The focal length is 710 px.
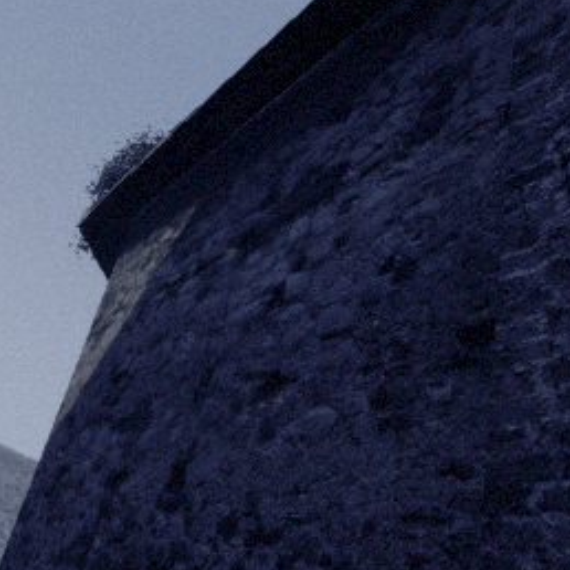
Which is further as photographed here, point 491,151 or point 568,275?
point 491,151

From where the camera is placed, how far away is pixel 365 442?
3469mm

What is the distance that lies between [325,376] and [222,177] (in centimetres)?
321

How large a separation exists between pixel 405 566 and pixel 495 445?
1229 millimetres

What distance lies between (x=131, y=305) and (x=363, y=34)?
3352 mm

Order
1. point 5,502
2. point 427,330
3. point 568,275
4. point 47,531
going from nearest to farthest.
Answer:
1. point 568,275
2. point 427,330
3. point 47,531
4. point 5,502

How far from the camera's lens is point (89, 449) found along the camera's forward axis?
20.0 feet

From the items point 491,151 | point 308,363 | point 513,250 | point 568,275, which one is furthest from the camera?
point 308,363

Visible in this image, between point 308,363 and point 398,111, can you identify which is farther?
point 398,111

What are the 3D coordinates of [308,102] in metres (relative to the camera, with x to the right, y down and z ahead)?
(0.15, -1.48, 5.80)

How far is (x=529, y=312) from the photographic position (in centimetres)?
211

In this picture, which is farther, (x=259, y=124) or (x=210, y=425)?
(x=259, y=124)

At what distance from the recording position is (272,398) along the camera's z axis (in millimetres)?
4183

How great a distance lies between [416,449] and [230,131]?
14.6ft

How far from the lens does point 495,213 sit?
11.5 ft

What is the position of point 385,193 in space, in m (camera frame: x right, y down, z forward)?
(0.53, -0.54, 4.26)

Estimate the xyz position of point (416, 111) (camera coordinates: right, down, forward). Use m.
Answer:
(0.73, -1.04, 4.41)

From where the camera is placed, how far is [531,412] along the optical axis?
1951mm

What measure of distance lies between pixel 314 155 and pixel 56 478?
3786 millimetres

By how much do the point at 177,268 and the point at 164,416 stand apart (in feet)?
5.52

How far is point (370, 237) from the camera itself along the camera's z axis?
4175mm

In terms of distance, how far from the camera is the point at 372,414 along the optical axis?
3.52m

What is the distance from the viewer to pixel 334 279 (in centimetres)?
425
